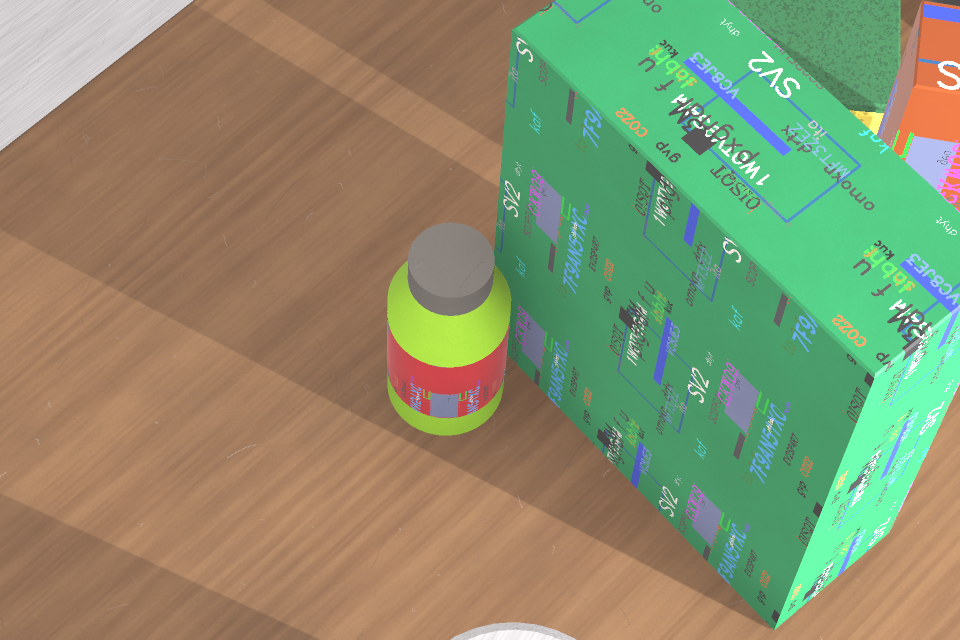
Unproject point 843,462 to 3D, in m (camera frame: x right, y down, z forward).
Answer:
(0.112, 0.044, 0.728)

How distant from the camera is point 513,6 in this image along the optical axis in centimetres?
98.1

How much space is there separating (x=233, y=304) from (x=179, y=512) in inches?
3.51

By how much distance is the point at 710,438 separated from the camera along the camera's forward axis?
79.4 centimetres

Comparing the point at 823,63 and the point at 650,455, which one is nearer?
the point at 650,455

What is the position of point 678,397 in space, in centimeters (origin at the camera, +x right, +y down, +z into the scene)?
(6.7, 2.6, 79.5)

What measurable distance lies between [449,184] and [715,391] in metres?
0.206

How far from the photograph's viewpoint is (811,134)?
71.4 centimetres

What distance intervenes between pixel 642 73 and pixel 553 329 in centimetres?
15.1

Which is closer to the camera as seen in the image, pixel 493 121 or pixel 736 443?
pixel 736 443

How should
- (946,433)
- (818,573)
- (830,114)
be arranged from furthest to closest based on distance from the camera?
(946,433)
(818,573)
(830,114)

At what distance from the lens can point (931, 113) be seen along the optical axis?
0.766 m

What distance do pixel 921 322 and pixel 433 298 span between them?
7.52 inches

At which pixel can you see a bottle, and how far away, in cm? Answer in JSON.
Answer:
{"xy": [447, 331], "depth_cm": 82.2}

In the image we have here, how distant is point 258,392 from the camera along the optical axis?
2.922ft

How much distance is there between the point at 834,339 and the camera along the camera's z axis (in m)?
0.681

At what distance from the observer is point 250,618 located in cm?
84.7

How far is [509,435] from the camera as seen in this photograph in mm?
886
